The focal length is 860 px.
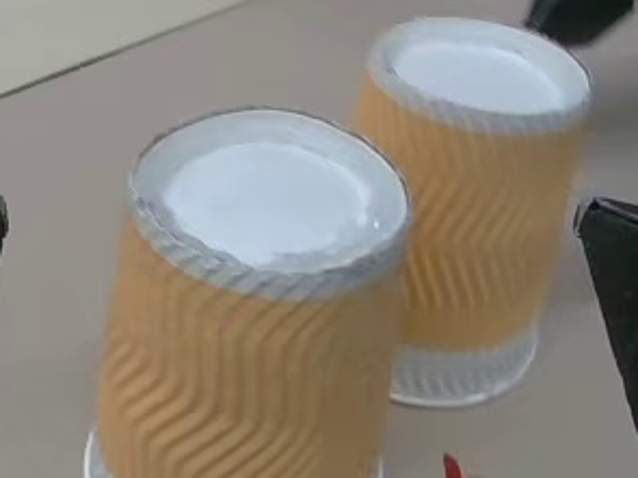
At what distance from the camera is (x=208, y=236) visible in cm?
15.0

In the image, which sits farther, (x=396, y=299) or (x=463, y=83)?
(x=463, y=83)

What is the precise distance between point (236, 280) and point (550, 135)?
0.090 m

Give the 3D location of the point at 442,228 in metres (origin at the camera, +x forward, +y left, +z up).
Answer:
(0.209, -0.029, 0.003)

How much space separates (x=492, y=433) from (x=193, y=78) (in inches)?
7.93

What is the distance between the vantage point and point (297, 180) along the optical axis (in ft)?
0.537

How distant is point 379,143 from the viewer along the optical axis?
0.206m

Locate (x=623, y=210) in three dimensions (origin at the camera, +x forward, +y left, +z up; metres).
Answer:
(0.098, -0.033, 0.003)

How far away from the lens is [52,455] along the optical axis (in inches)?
8.18

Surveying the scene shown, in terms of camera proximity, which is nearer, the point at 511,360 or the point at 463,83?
the point at 463,83

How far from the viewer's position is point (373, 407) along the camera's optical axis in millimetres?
182

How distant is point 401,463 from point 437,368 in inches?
1.12

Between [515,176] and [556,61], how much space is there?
3.3 centimetres

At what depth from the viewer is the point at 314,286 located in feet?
0.496

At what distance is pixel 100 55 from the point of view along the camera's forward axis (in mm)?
368

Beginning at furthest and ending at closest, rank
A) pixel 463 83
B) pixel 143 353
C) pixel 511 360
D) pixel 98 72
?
pixel 98 72
pixel 511 360
pixel 463 83
pixel 143 353

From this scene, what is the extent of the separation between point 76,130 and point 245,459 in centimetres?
18.9

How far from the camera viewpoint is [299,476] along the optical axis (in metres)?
0.176

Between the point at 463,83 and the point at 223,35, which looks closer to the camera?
the point at 463,83

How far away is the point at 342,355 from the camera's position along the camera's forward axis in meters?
0.164

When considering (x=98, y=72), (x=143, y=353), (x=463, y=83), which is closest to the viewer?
(x=143, y=353)

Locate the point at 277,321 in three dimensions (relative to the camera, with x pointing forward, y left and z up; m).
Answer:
(0.153, 0.008, -0.014)
